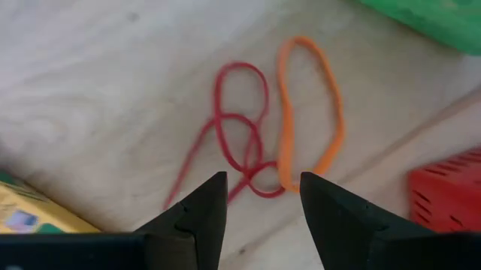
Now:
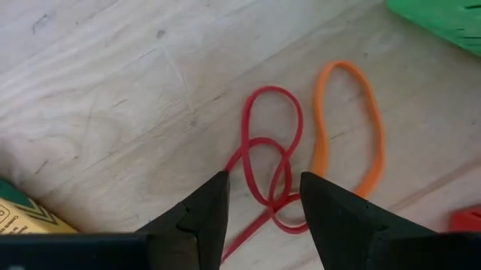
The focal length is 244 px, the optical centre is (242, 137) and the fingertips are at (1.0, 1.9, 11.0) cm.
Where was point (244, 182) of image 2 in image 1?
[219, 152]
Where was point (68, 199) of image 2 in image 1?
[55, 178]
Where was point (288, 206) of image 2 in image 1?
[261, 173]
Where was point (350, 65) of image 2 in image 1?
[308, 41]
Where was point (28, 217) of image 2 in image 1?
[17, 194]
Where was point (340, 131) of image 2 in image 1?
[303, 101]
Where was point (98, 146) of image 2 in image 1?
[81, 126]
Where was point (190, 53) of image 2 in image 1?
[162, 35]
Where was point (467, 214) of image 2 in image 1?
[423, 171]
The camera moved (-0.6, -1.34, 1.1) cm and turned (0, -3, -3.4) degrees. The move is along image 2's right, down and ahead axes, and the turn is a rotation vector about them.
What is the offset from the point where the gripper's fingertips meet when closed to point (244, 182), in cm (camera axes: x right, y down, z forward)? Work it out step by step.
Match in image 1: (219, 152)
Lens distortion: small
Corrected for the turn = (219, 152) rotated by (0, 3, 3.4) degrees = (231, 151)
Shift in y = 151 − 182 = -31 px
Pixels from centre = 151 − 137 = 14 px
Depth = (focal length × move down − pixels from centre × move ahead) ÷ shift = (244 × (-1.34) − 14 × 1.1) ÷ (-31) = (-326.96 − 15.4) ÷ (-31) = -342.36 ÷ (-31) = 11.0 cm
Right of the camera = (x − centre x) × depth ÷ focal length = (244 − 242) × 11.0 ÷ 244 = 0.1 cm
Down from the camera = (y − centre y) × depth ÷ focal length = (182 − 137) × 11.0 ÷ 244 = 2.0 cm
Offset = (right, down, depth) − fingertips = (0.1, 2.0, 11.0) − (1.0, 1.9, 11.0) = (-0.9, 0.1, 0.0) cm
Between the fingers? yes
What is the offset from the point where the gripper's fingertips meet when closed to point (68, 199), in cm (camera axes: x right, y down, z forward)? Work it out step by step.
Match in image 1: (55, 178)
Lens distortion: small
Corrected for the turn = (55, 178) rotated by (0, 3, 3.4) degrees = (73, 166)
Shift in y = 166 − 199 = -33 px
Pixels from centre = 166 − 137 = 29 px
Depth = (focal length × move down − pixels from centre × move ahead) ÷ shift = (244 × (-1.34) − 29 × 1.1) ÷ (-33) = (-326.96 − 31.9) ÷ (-33) = -358.86 ÷ (-33) = 10.9 cm
Right of the camera = (x − centre x) × depth ÷ focal length = (68 − 242) × 10.9 ÷ 244 = -7.8 cm
Down from the camera = (y − centre y) × depth ÷ focal length = (199 − 137) × 10.9 ÷ 244 = 2.8 cm
Offset = (right, down, depth) − fingertips = (-7.8, 2.8, 10.9) − (1.0, 1.9, 11.0) = (-8.8, 0.9, -0.1) cm
Between the fingers? no
